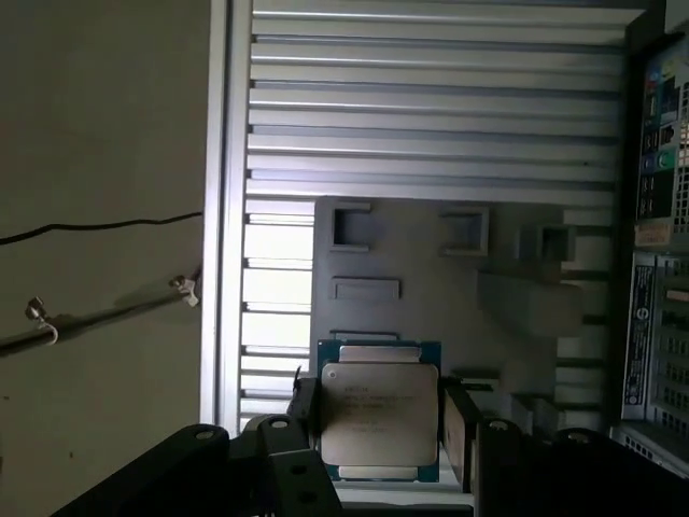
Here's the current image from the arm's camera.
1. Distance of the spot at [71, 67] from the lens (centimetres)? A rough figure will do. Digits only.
120
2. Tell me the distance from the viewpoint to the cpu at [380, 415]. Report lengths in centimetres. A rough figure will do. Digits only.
16
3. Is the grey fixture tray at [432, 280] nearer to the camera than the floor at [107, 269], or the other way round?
grey fixture tray
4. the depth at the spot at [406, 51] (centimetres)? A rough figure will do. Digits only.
37
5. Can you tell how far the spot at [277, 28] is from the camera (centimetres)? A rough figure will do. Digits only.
37
